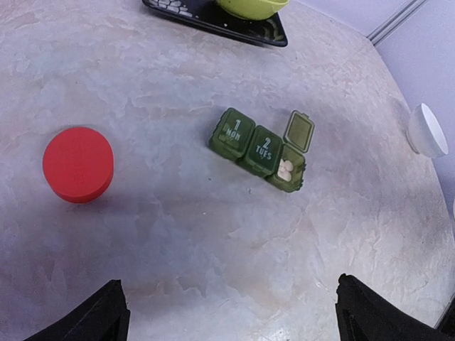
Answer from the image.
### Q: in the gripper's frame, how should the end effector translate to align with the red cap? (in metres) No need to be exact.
left 0.10, up 0.03

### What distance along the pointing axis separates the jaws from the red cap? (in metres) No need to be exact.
0.07

